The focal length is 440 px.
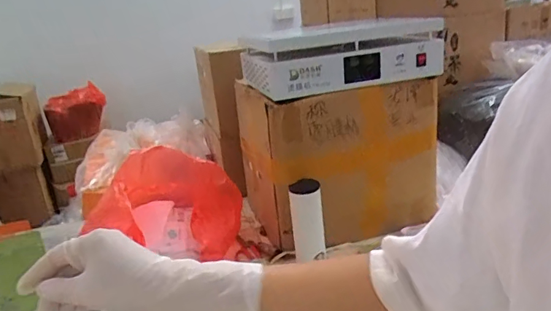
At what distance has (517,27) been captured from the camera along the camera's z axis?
5.454ft

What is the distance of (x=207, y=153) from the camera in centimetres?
156.0

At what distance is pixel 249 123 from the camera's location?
1.050m

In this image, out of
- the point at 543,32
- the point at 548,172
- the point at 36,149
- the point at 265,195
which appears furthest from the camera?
the point at 36,149

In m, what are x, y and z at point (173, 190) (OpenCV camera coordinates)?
(-0.272, 0.094, 1.182)

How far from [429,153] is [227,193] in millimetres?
512

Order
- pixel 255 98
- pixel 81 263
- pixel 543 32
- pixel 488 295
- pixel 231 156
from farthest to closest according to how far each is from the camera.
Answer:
pixel 543 32, pixel 231 156, pixel 255 98, pixel 81 263, pixel 488 295

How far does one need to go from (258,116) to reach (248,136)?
0.061 meters

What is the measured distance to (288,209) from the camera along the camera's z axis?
1.023 metres

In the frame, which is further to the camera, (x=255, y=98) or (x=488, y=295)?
(x=255, y=98)

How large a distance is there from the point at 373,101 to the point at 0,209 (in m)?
2.342

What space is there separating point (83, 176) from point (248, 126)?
2.268 ft

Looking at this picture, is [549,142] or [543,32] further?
[543,32]

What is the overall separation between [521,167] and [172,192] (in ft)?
3.410

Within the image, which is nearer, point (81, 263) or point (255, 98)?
point (81, 263)

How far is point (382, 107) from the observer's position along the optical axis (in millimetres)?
1027

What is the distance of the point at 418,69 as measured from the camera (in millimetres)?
1021

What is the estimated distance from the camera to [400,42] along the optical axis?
3.299 ft

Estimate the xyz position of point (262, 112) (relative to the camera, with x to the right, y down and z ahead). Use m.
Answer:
(-0.030, -0.102, 1.050)

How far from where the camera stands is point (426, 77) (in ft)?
3.438

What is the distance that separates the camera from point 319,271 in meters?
0.390

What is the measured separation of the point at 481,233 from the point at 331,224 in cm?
81.4

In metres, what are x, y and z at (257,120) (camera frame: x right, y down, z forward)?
(-0.043, -0.083, 1.050)
